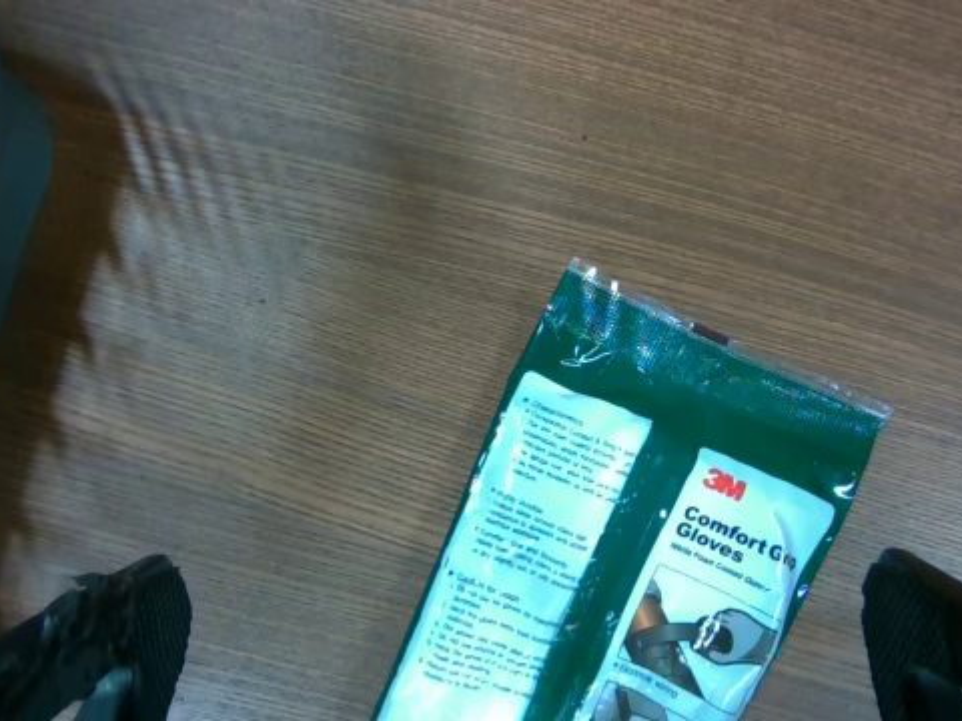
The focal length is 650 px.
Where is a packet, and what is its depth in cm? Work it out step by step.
Position in the image: (674, 459)
Endpoints: (469, 486), (785, 634)
Apparent size = √((785 − 469)² + (634 − 486)²) = 349 px
Physical size ≈ 13.2 cm
Distance = focal length × physical size ÷ apparent size = 650 × 13.2 ÷ 349 = 24.6 cm
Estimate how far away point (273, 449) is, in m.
0.250
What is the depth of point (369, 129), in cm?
25.7
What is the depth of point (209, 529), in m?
0.247
